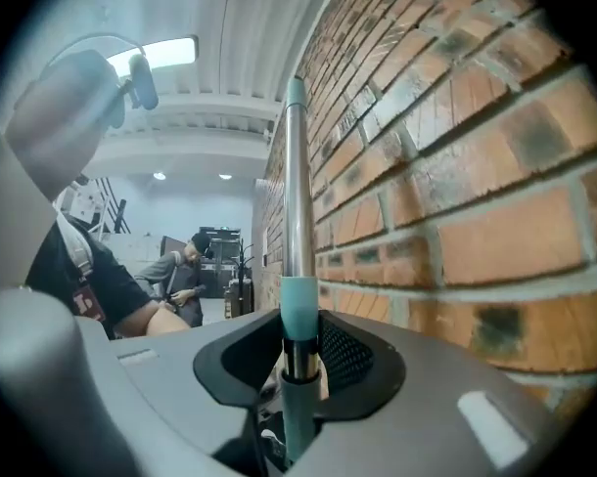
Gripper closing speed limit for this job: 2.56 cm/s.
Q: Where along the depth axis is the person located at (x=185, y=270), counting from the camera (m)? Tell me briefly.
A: 1.03 meters.
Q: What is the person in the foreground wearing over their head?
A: Headphones
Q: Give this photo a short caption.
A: Gripper camera view beside a brick wall
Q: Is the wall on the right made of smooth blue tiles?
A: No, the wall on the right is made of orange-brown bricks.
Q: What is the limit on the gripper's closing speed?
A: 2.56 cm/s
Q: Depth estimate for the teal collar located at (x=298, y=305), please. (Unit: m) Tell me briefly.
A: About 0.09 meters from the camera.
